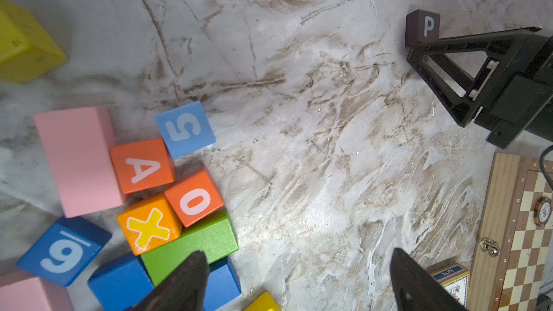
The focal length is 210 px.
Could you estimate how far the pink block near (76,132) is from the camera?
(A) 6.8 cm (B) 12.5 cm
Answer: B
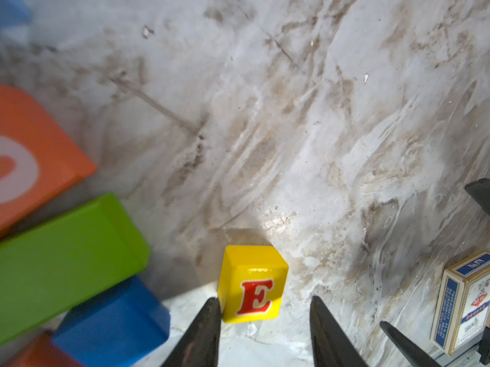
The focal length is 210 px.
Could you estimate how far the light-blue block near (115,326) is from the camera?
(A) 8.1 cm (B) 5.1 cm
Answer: A
